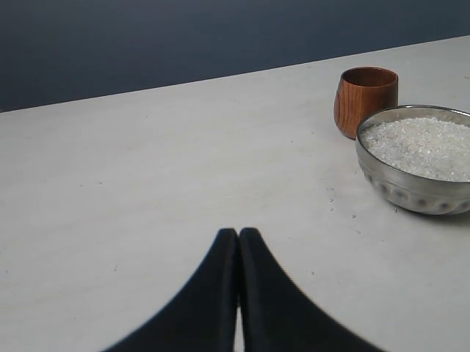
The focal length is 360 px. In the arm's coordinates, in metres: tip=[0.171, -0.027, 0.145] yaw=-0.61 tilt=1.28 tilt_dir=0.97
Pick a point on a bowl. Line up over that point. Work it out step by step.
Bowl: pixel (411, 192)
Going straight down, the gripper lands: below the picture
Error right in the picture ≈ 0.150 m
Error up in the picture ≈ 0.159 m
Picture right, in the arm's axes = (cos(yaw), sin(yaw)) = (cos(-0.61), sin(-0.61)) = (0.820, -0.573)
Picture up, in the arm's axes = (-sin(yaw), cos(yaw)) = (0.573, 0.820)
Move = error right × picture right + error up × picture up = 0.150 × (0.820, -0.573) + 0.159 × (0.573, 0.820) = (0.214, 0.044) m
New position = tip + move = (0.171, -0.027) + (0.214, 0.044) = (0.385, 0.017) m
Length of the move = √(0.214² + 0.044²) = 0.218 m
Lined up before moving (within 0.02 m)? 0.218 ≥ 0.02, so no
